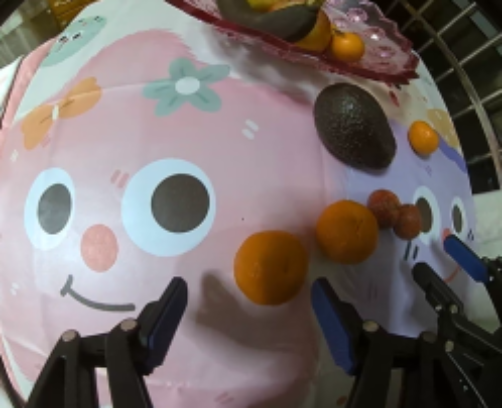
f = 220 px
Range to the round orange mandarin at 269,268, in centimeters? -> ~11.5 centimeters
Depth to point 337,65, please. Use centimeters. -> ~11.5 centimeters
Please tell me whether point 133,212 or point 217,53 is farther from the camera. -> point 217,53
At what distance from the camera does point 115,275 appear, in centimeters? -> ~12.8 centimeters
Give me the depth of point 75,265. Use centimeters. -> ~12.2 centimeters
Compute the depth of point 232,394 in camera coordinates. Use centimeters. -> ~12.4 centimeters
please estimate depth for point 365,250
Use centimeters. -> ~12.8 centimeters
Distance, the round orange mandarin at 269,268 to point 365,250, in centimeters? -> ~6.6 centimeters
